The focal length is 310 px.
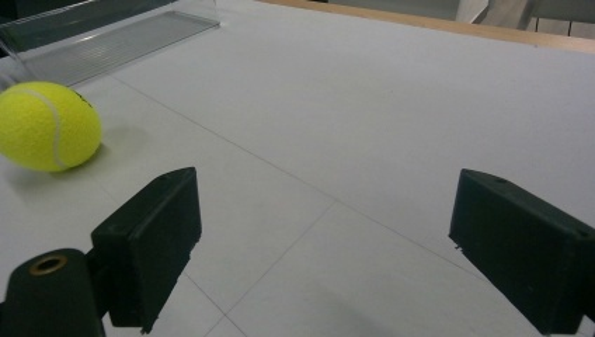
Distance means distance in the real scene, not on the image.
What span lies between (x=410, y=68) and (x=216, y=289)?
28.1 centimetres

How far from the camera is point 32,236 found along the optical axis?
19.6 centimetres

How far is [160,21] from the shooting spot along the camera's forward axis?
1.647 feet

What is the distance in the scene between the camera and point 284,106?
28.5 centimetres

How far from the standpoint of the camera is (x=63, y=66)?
0.391 m

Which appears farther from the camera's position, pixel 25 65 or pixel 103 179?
pixel 25 65

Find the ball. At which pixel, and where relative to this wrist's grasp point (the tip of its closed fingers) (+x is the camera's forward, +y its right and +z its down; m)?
(45, 127), offset (0.095, -0.181, -0.035)

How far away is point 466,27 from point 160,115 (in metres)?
0.435

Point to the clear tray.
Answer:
[105, 38]

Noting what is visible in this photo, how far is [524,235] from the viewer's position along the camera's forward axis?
0.229 ft

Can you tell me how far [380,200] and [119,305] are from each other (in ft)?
0.521

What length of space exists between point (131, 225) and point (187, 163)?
0.181m

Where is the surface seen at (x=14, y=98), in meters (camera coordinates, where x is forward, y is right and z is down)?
(0.204, -0.190, -0.047)

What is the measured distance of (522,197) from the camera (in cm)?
7.4

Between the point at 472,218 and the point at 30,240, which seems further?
the point at 30,240

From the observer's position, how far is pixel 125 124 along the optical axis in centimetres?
28.5

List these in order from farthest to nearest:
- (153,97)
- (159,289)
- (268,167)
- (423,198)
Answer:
(153,97) > (268,167) > (423,198) > (159,289)

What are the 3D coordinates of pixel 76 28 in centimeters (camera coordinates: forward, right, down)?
(37.4, -27.2, -17.2)

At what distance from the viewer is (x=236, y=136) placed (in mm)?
257
